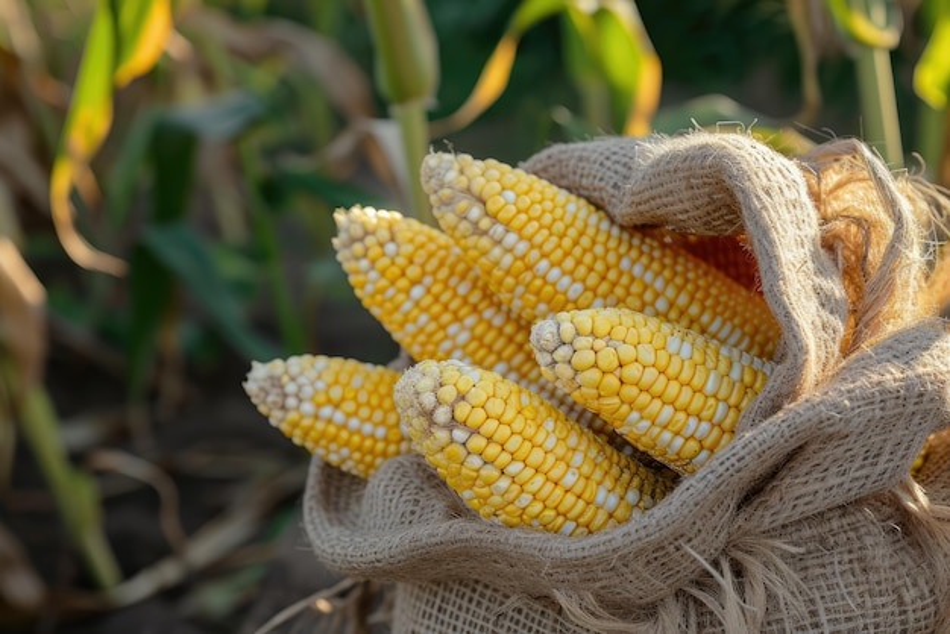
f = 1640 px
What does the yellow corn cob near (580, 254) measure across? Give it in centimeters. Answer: 5.0
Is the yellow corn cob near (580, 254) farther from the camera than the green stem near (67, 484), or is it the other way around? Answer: green stem
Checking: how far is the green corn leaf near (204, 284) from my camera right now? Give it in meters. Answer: 1.053
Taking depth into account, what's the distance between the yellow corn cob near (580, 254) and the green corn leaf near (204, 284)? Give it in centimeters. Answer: 43.8
